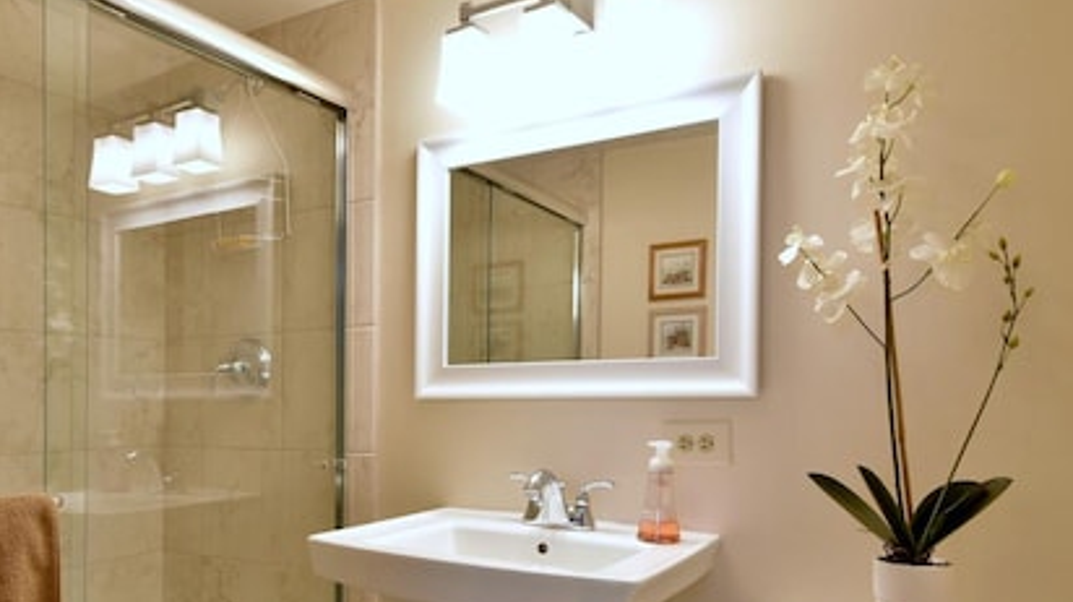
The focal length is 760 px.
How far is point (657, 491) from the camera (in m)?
1.455
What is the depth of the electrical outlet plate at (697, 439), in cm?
148.5
